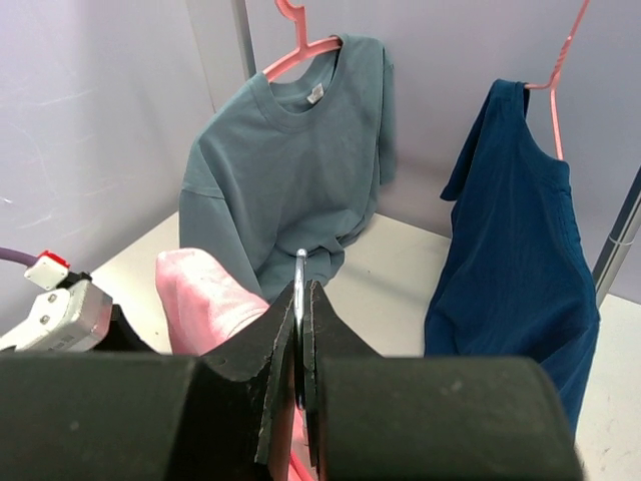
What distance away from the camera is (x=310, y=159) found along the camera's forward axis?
0.64 m

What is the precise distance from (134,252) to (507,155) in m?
0.77

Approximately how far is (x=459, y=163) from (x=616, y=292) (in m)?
0.37

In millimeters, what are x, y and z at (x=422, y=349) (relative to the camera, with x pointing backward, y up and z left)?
(-641, -168, -166)

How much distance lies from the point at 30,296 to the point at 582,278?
91.3 centimetres

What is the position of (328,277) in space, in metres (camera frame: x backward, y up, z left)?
(-0.760, -0.059, -0.014)

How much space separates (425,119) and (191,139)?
0.57m

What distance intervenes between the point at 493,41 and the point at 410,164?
268 mm

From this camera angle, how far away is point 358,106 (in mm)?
680

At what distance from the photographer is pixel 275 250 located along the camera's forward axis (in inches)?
30.54

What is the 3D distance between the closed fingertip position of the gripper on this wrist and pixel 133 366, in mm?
117

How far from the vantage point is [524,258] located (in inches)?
16.00

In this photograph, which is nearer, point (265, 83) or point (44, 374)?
point (44, 374)

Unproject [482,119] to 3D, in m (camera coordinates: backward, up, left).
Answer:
(-0.598, 0.194, -0.247)

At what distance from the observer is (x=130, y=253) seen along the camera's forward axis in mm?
869

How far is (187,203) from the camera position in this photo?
0.48m

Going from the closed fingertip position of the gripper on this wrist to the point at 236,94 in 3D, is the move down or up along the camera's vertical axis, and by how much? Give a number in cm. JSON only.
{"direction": "up", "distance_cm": 19.9}

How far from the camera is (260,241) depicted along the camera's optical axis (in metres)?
0.68

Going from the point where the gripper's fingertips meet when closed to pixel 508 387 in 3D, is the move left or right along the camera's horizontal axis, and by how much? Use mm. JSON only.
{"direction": "right", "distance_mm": 22}

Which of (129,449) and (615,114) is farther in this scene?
(615,114)

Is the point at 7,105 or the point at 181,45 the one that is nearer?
the point at 7,105

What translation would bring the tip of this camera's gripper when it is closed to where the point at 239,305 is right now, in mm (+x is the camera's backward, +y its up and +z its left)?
(-55, -14, 36)

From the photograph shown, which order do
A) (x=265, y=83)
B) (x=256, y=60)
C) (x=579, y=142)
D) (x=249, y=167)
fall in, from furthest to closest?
(x=256, y=60) > (x=579, y=142) > (x=249, y=167) > (x=265, y=83)

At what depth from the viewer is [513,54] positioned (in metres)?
0.58

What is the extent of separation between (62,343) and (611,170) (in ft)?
2.36

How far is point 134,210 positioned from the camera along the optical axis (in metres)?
0.91

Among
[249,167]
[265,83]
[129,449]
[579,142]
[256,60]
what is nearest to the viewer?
[129,449]
